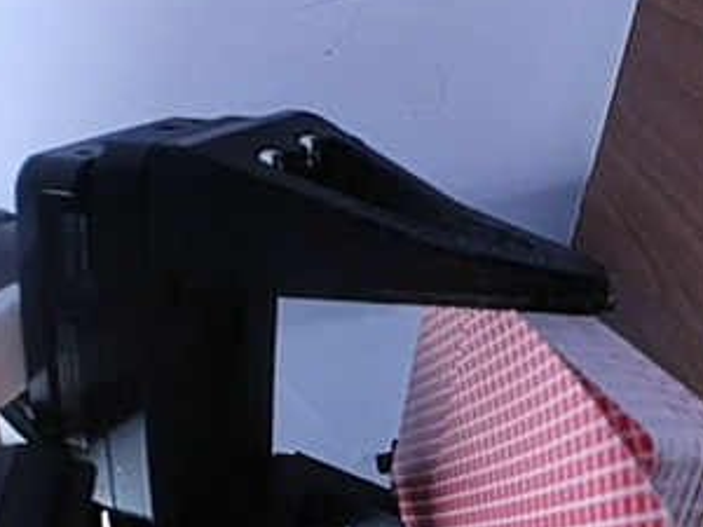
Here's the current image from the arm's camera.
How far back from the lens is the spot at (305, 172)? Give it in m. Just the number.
0.156
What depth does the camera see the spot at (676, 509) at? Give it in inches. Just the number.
3.7
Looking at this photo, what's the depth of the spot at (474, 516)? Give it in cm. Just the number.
13.9
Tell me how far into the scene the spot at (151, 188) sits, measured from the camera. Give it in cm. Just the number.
12.5
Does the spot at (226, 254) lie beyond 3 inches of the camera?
Yes.
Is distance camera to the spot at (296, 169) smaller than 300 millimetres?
Yes.
